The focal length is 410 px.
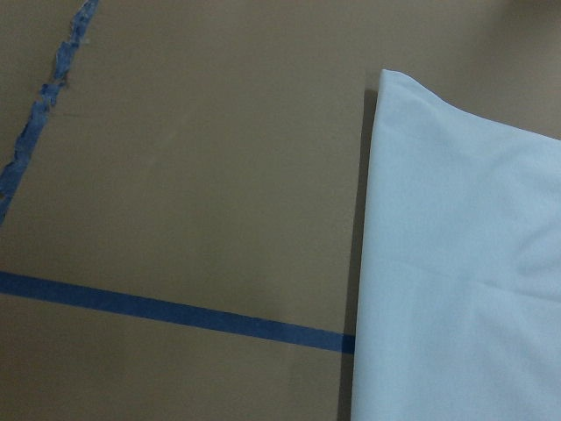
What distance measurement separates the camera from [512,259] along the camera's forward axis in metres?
0.271

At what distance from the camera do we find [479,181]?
28.8 cm

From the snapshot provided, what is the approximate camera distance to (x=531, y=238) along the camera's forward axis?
11.09 inches

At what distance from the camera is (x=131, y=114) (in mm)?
243

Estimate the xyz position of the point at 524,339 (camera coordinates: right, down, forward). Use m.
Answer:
(0.151, 0.079, 0.252)

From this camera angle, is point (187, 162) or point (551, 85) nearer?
point (187, 162)

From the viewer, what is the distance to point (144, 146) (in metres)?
0.239

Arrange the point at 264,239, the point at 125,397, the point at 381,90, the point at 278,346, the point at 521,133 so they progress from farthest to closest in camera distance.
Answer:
1. the point at 521,133
2. the point at 381,90
3. the point at 264,239
4. the point at 278,346
5. the point at 125,397

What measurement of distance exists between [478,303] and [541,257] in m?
0.067

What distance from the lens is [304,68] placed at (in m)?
0.290

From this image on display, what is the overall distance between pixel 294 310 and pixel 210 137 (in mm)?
116

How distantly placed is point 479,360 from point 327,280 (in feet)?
0.332

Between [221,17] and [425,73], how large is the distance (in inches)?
6.32

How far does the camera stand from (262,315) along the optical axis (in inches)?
8.72

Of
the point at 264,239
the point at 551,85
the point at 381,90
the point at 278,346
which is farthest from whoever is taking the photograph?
the point at 551,85

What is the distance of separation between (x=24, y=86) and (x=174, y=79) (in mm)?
85

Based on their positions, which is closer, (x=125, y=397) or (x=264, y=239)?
(x=125, y=397)

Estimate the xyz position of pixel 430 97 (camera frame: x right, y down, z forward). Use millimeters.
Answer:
(113, -87, 307)

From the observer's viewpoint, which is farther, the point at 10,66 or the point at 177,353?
the point at 10,66

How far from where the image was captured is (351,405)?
0.215 metres

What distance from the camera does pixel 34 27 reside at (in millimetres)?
248

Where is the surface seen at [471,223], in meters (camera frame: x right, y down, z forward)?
(0.128, 0.007, 0.274)

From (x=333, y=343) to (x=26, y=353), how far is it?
0.496ft
